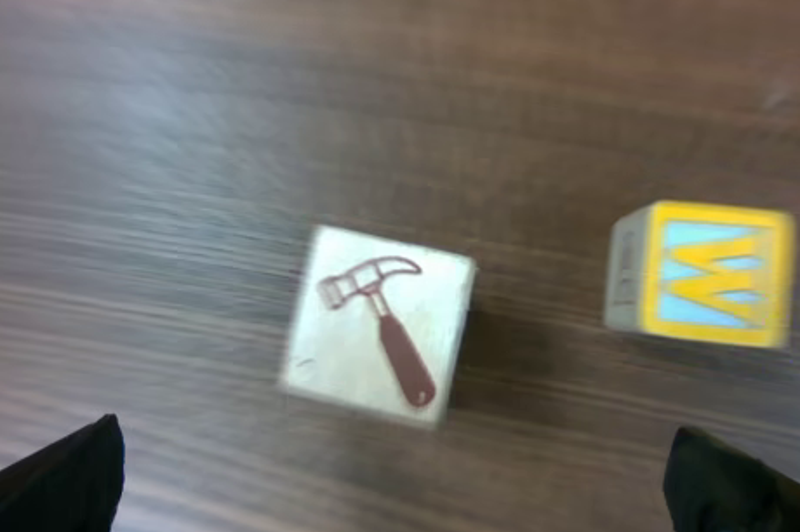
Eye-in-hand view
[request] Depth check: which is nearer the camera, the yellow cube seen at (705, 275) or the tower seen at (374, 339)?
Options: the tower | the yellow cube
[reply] the tower
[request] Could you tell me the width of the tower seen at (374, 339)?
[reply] 3.0cm
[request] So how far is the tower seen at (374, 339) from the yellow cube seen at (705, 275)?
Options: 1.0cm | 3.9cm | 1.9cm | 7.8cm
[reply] 7.8cm
